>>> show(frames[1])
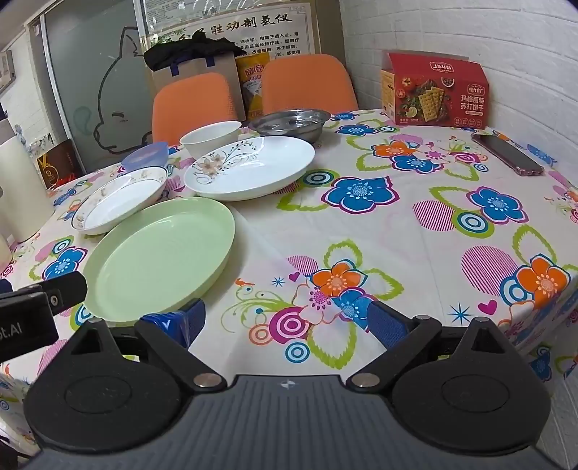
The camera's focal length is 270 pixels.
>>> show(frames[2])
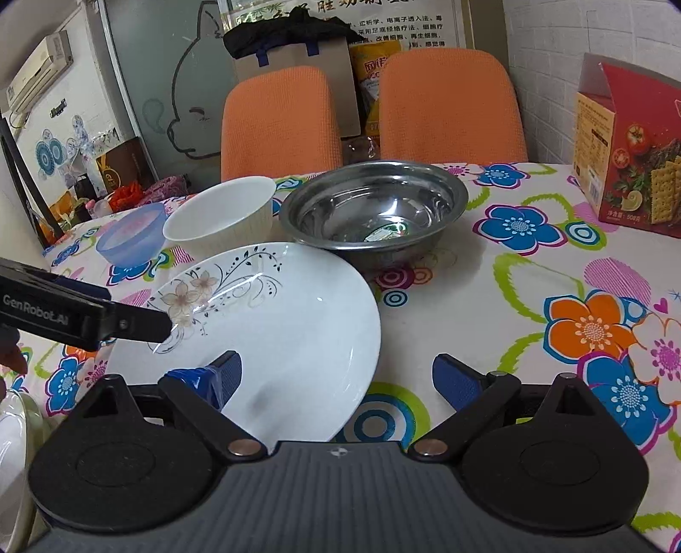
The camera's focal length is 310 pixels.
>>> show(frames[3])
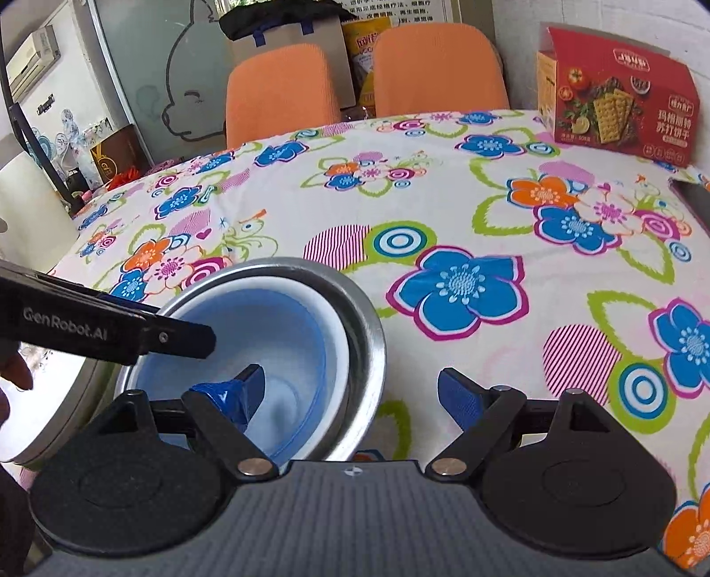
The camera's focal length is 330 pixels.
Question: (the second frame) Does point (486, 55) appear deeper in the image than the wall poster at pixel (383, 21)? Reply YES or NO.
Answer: NO

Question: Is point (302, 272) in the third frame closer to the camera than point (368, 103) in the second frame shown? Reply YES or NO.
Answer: YES

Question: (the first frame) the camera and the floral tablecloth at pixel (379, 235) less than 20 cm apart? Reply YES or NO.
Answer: NO

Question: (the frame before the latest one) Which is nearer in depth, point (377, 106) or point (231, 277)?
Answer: Point (231, 277)

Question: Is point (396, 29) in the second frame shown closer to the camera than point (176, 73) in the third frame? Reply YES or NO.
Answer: YES

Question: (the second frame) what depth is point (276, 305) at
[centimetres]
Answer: Approximately 22 cm

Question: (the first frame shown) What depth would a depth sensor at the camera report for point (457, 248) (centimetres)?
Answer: Approximately 22 cm

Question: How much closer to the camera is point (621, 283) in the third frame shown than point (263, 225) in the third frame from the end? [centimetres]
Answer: 10 cm

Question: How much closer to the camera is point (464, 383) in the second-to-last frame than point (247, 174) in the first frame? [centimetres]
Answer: 29 cm

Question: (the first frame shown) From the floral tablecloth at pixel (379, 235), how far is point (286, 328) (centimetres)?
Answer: Approximately 13 cm

